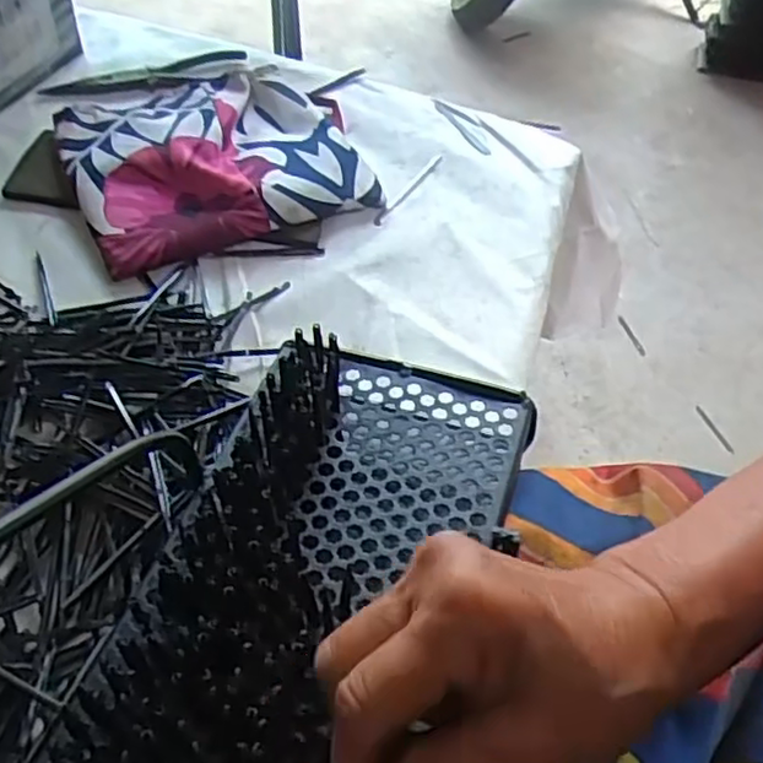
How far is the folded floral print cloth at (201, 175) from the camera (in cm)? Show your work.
Endpoints: (77, 200), (340, 126)
Real size ≈ 22.7 cm
Apparent size = √((340 − 77)² + (200 − 126)²) = 273 px
Focal length ≈ 810 px
Distance = focal length × real size / apparent size = 810 × 22.7 / 273 = 67.4 cm
